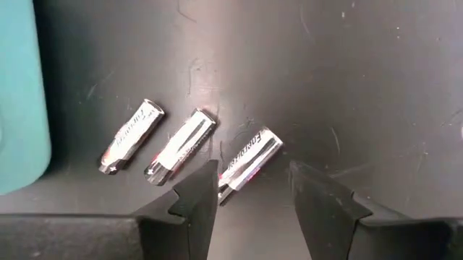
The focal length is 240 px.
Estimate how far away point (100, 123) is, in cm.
14.7
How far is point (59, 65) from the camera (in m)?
0.150
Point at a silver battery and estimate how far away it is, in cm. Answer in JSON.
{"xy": [259, 150], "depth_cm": 12.8}
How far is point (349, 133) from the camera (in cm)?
13.3
